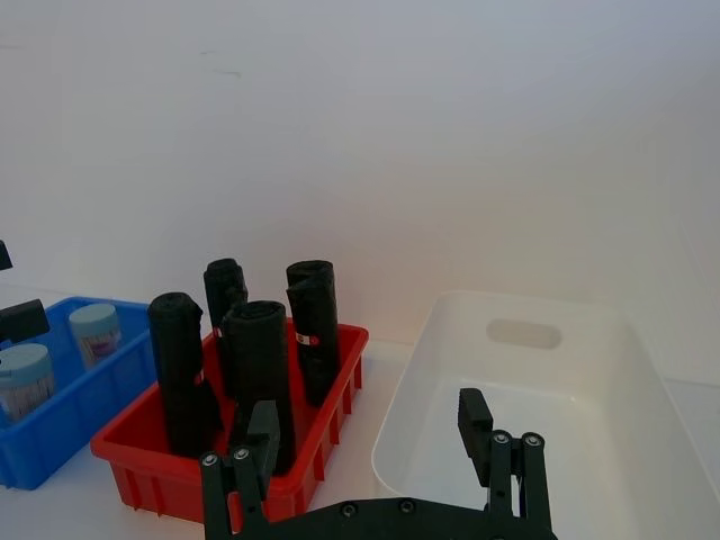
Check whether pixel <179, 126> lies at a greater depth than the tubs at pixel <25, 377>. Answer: Yes.
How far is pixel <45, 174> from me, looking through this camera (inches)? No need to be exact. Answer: 27 in, roughly.
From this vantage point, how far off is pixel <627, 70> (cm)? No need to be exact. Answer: The depth is 43 cm.
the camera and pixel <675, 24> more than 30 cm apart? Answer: Yes.
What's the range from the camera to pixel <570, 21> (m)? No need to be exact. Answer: The camera is 0.43 m from pixel <570, 21>.
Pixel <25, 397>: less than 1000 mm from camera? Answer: Yes.
